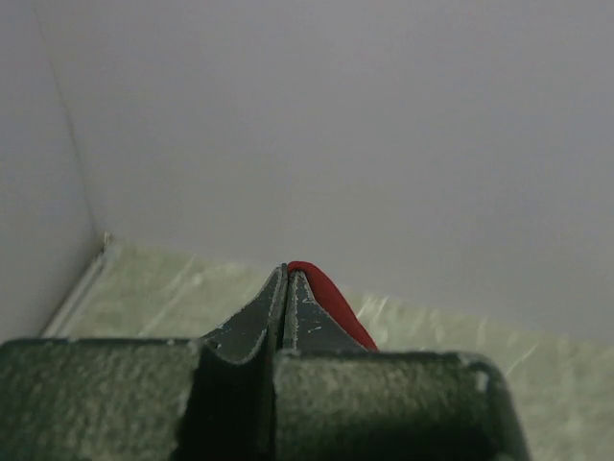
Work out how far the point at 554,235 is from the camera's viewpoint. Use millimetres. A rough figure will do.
About 518 millimeters

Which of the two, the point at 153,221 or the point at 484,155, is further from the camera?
The point at 153,221

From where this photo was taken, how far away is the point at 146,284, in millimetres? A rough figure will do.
About 572 millimeters

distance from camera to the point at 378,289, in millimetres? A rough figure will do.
About 641 millimeters

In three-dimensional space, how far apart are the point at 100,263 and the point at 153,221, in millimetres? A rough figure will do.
About 110 millimeters

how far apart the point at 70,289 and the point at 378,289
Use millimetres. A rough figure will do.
About 491 millimeters

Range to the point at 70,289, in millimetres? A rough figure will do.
About 573 millimeters

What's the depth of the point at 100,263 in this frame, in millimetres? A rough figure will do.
About 601 millimeters

